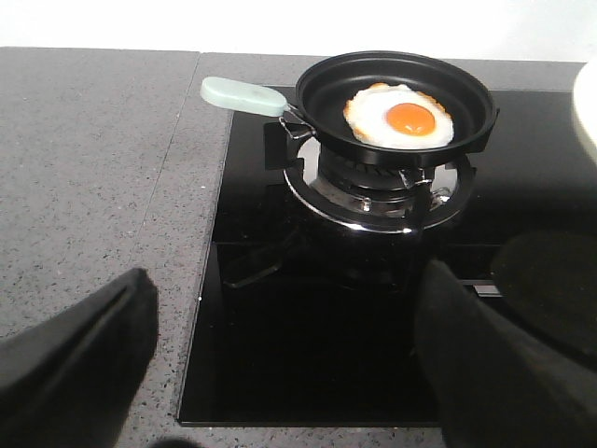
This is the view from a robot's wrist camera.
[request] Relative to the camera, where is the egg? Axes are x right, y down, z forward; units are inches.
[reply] (3.2, -2.8, 15.0)
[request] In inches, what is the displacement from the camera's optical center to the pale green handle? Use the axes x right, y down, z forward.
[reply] (-2.0, -3.1, 12.9)
